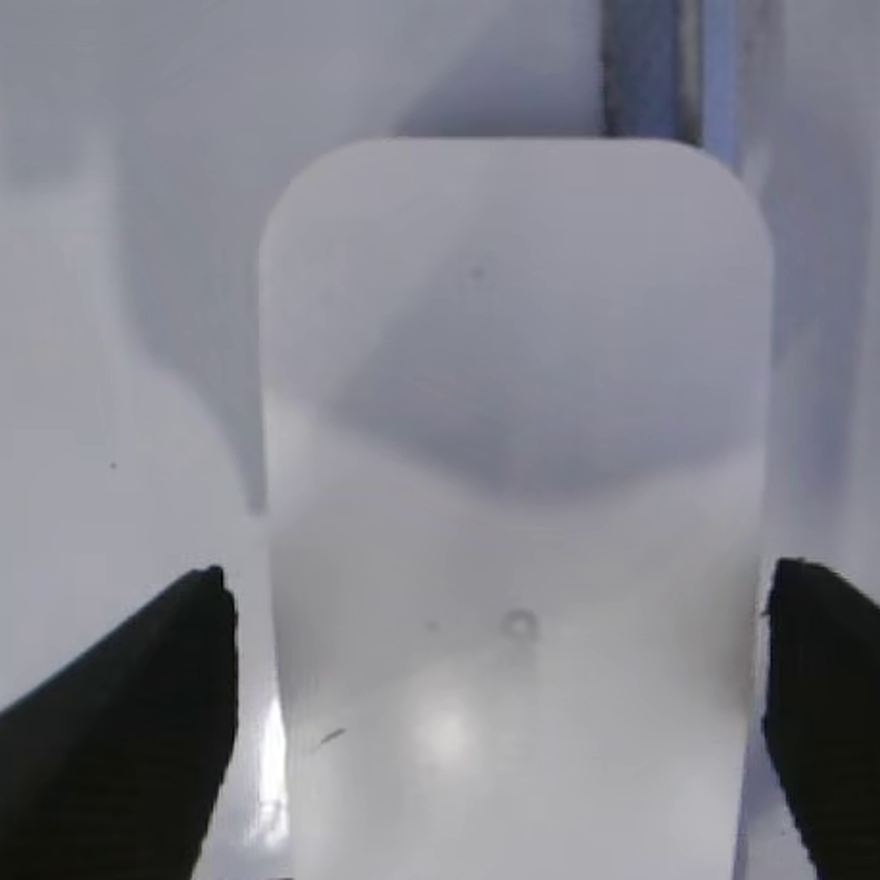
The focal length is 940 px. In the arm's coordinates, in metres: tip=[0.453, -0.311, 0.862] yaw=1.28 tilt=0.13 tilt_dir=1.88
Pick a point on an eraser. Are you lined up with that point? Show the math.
Eraser: pixel (513, 498)
Going straight down, the gripper lands at: (500, 623)
Offset right in the image ≈ 0.002 m
Offset up in the image ≈ 0.017 m
Image right, in the arm's axes = (cos(yaw), sin(yaw)) = (cos(1.28), sin(1.28)) = (0.287, 0.958)
Image up, in the arm's axes = (-sin(yaw), cos(yaw)) = (-0.958, 0.287)
Move = offset right · image right + offset up · image up = 0.002 · (0.287, 0.958) + 0.017 · (-0.958, 0.287) = (-0.016, 0.007) m
Target = tip + move = (0.453, -0.311) + (-0.016, 0.007) = (0.437, -0.304) m
Length of the move = √((-0.016)² + 0.007²) = 0.017 m
Lined up (within 0.02 m)? 0.017 < 0.02, so yes
